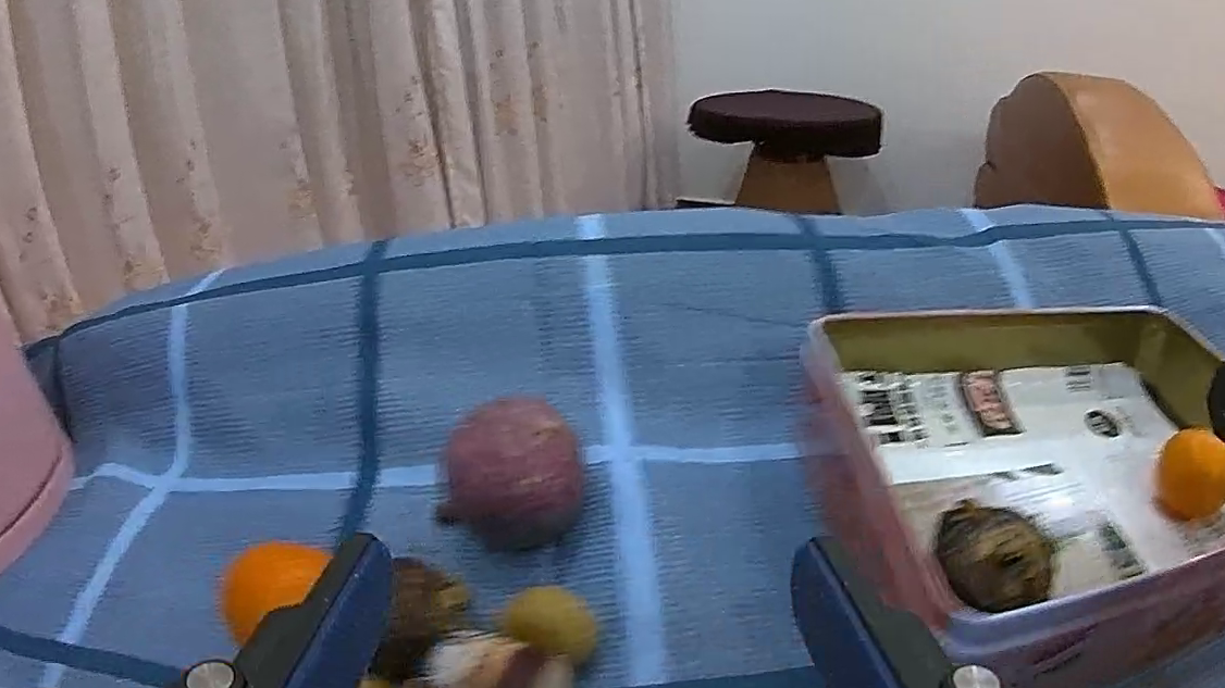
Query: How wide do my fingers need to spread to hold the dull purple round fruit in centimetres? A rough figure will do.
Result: 4 cm wide.
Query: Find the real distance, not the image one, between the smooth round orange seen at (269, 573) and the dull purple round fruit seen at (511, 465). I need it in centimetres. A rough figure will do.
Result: My estimate is 8 cm.
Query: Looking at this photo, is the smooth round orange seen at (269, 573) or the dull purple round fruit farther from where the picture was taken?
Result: Looks like the dull purple round fruit.
